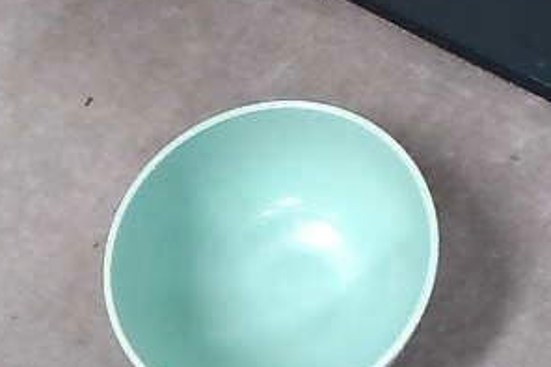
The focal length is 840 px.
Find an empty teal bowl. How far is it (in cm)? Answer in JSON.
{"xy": [270, 258], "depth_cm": 34.6}
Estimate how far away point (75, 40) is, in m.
0.426
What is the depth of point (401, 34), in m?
0.369
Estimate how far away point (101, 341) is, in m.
0.367
